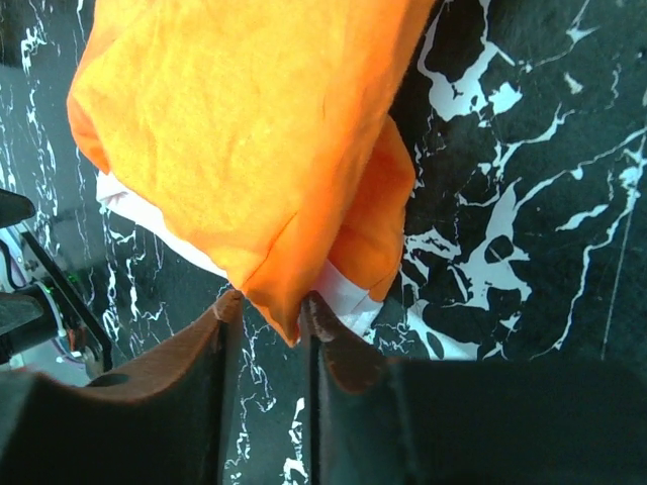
Along the tool axis, the orange cloth @ (229, 96) sits beyond the tool tip by 4 centimeters.
With respect to the fingers, the orange cloth @ (229, 96) is located on the left.
